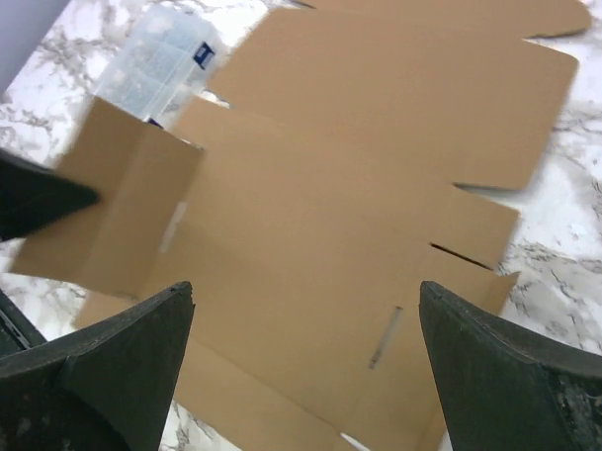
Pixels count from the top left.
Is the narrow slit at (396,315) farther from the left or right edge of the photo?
left

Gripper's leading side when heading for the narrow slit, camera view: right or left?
right

